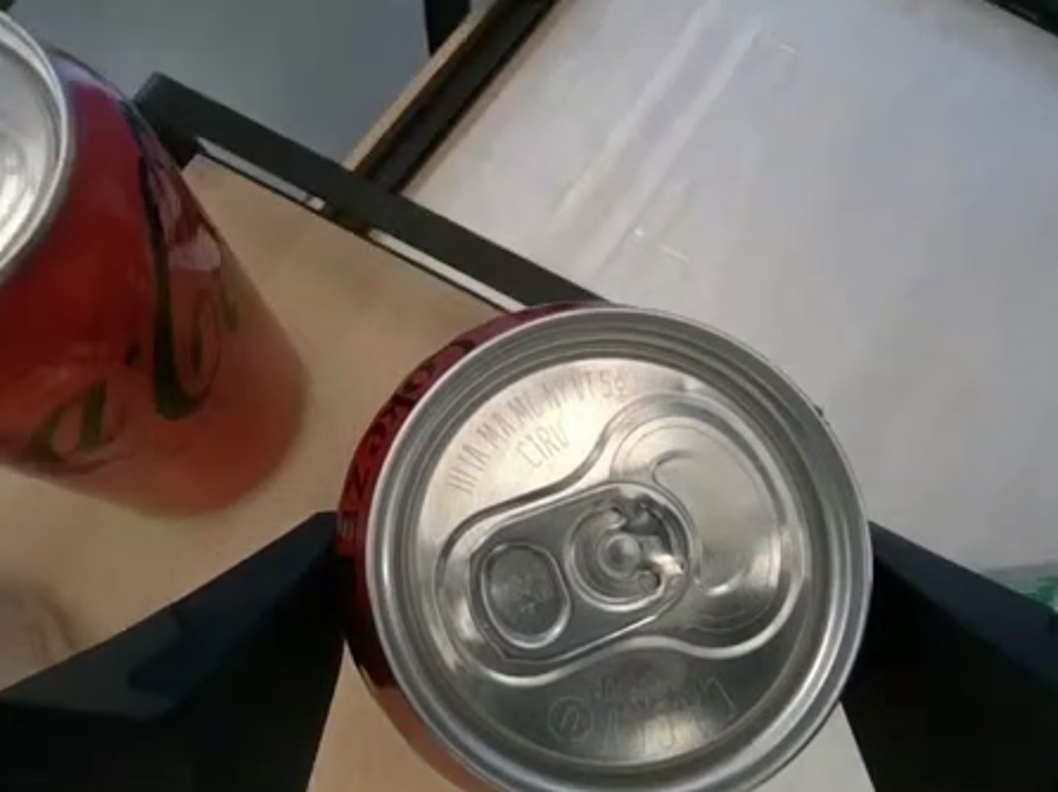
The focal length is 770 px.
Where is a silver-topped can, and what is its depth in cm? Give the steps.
Location: (601, 541)
Edge pixels: (356, 601), (864, 521)
Size in the image = √((864 - 356)² + (601 - 521)²) = 514 px
Real size ≈ 5.5 cm
Depth = focal length × real size / size in the image = 770 × 5.5 / 514 = 8.2 cm
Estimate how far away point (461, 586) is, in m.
0.082
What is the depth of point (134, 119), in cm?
11.6
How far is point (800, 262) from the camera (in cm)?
38.8
